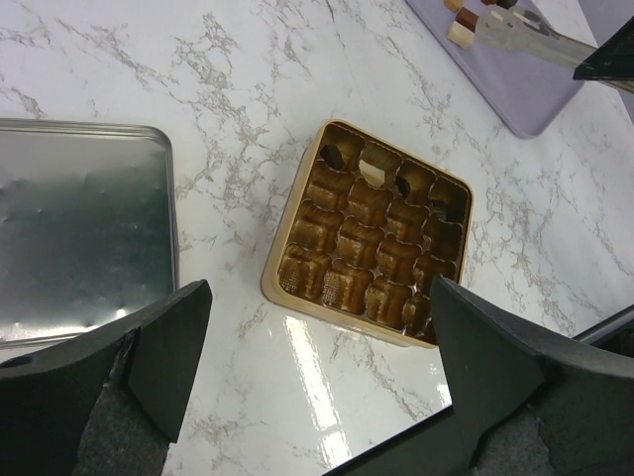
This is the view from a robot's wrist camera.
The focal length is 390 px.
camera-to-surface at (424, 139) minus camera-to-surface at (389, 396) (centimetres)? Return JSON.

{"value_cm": 9.2}

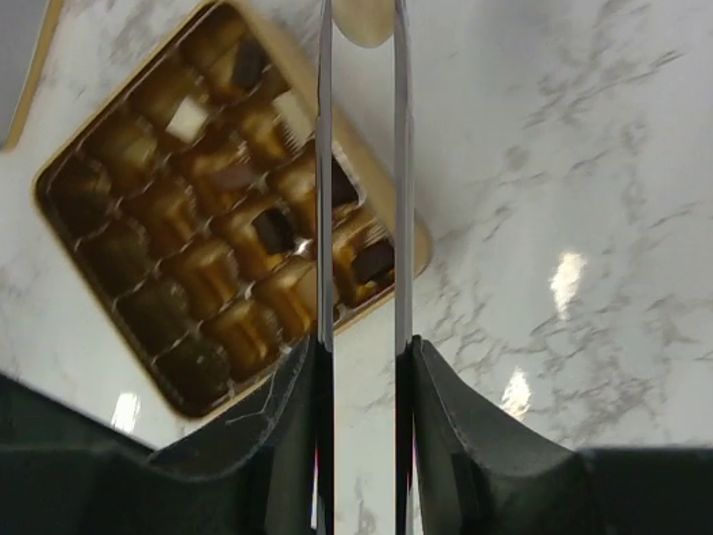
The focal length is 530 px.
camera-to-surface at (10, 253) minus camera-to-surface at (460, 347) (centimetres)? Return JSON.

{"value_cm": 9.2}

